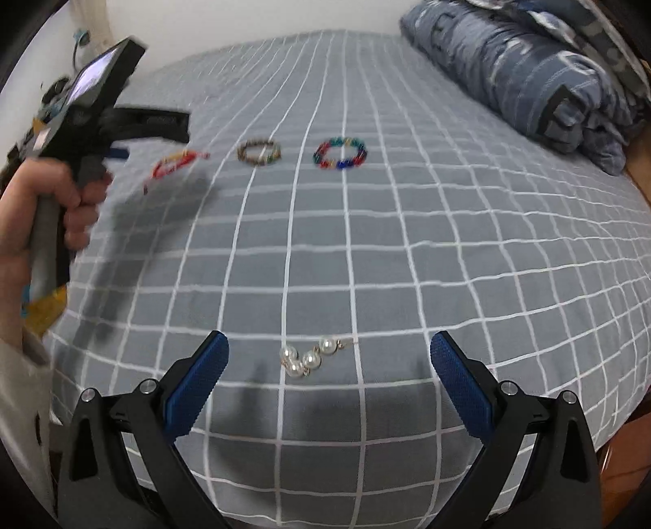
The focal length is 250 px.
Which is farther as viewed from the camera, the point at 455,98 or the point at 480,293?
the point at 455,98

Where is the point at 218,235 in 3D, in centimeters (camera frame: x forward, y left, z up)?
(21.1, 10.4, 2.7)

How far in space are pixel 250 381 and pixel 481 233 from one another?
22.6 cm

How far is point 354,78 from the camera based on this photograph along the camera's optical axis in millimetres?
487

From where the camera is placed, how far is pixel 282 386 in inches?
5.62

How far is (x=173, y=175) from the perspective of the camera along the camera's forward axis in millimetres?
271

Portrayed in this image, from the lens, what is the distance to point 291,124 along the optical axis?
1.082ft

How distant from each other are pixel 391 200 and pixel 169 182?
0.27 meters

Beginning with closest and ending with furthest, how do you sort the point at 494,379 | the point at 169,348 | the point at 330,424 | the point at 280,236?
the point at 494,379
the point at 330,424
the point at 169,348
the point at 280,236

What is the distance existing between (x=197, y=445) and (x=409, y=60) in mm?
985

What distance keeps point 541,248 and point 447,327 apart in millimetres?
144

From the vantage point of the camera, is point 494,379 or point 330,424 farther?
point 330,424

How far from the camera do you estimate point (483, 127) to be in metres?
0.33

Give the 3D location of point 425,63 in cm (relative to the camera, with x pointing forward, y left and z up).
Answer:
(58.9, -30.9, 67.0)

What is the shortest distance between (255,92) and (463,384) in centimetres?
62.0

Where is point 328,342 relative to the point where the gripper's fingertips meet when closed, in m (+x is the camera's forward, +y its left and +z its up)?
(0.031, 0.004, -0.014)

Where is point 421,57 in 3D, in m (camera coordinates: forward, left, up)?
(0.606, -0.309, 0.719)

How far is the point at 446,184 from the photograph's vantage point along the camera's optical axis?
237mm

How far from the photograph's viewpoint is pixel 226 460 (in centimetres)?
11.1

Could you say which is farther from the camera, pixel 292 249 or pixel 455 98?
pixel 455 98

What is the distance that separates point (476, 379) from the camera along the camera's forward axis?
2.82 inches

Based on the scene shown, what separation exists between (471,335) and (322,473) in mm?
136

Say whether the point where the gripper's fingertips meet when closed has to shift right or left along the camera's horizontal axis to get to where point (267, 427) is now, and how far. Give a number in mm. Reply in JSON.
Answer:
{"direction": "left", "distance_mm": 41}

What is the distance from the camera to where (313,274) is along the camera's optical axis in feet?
0.62

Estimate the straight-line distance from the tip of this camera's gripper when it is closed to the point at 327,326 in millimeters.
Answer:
39

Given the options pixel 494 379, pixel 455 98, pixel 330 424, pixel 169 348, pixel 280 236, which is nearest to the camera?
pixel 494 379

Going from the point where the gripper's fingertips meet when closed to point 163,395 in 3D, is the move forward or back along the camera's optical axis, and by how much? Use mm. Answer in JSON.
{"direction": "back", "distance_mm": 70}
